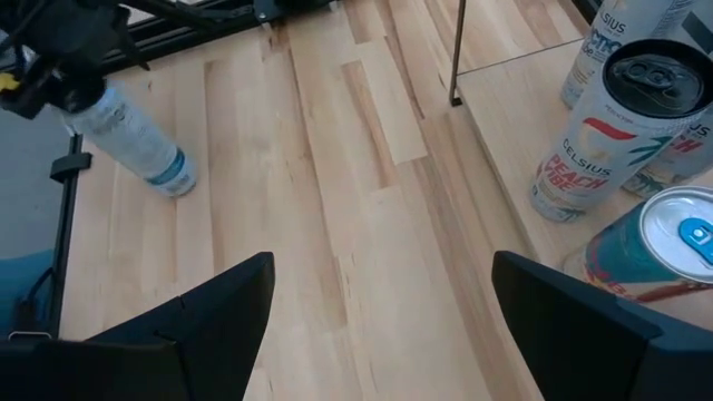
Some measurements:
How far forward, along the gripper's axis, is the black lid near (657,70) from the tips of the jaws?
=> 11.5 cm.
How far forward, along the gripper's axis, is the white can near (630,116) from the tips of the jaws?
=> 10.2 cm.
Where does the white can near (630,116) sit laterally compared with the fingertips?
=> 13.8 cm right.
